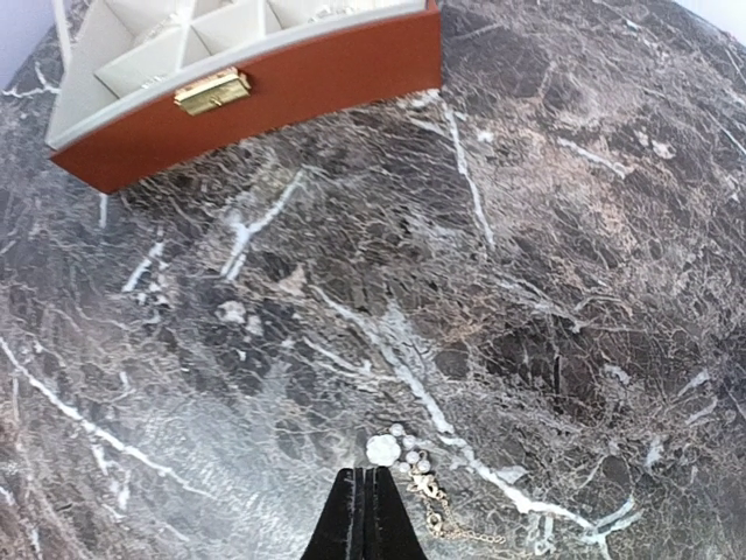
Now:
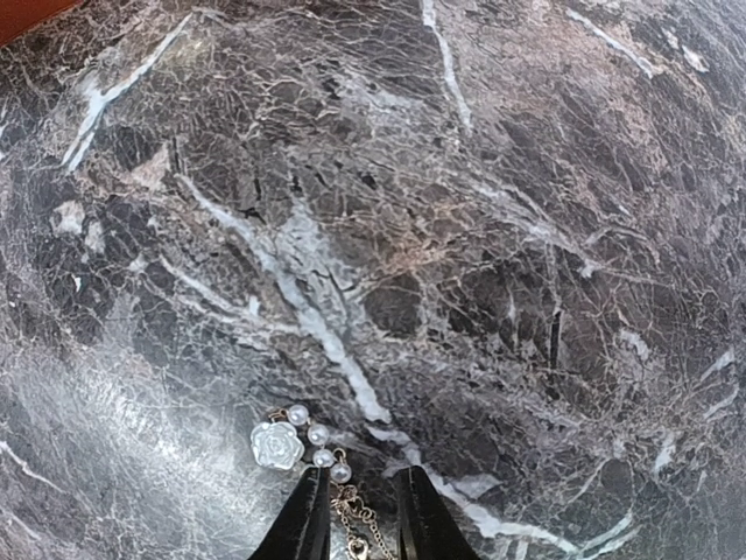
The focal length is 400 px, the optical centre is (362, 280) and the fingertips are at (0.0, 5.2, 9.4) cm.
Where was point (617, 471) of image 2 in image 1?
[615, 465]
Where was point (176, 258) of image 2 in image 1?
[315, 338]
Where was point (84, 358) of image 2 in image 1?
[247, 404]
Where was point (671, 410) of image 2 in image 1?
[655, 418]
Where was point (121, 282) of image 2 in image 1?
[276, 354]
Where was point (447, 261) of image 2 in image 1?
[483, 331]
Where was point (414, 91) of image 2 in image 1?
[456, 223]
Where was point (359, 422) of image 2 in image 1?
[434, 433]
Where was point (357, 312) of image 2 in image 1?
[430, 365]
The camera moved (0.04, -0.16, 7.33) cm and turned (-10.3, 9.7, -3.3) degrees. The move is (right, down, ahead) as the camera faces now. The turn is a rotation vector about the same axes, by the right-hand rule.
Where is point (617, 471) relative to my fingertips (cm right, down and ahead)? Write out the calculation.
Match in image 1: (615, 465)
Lens distortion: significant, but it mostly cancels in the depth
Without the rotation = (615, 465) rotated by (10.3, -9.7, 3.3) degrees = (509, 383)
Shift in x = 509 - 617 = -108 px
Pixels from centre = 509 - 362 = 147 px
Depth = (focal length · move right - pixels from centre · move ahead) / shift = (400 · 0.04 - 147 · 7.33) / (-108) = (16 - 1077.51) / (-108) = -1061.51 / (-108) = 9.8 cm
Right of the camera ≈ 8.0 cm
Down from the camera ≈ 6.0 cm
From the fingertips = (right, down, depth) - fingertips = (8.0, 6.0, 9.8) - (0.0, 5.2, 9.4) = (8.0, 0.8, 0.4) cm
Between the fingers? no
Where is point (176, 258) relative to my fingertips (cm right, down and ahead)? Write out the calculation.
Match in image 1: (315, 338)
Lens distortion: too large to triangulate
Depth ≈ 10.8 cm
Right of the camera ≈ -5.4 cm
Down from the camera ≈ -0.6 cm
From the fingertips = (right, down, depth) - fingertips = (-5.4, -0.6, 10.8) - (0.0, 5.2, 9.4) = (-5.4, -5.8, 1.4) cm
Between the fingers? no
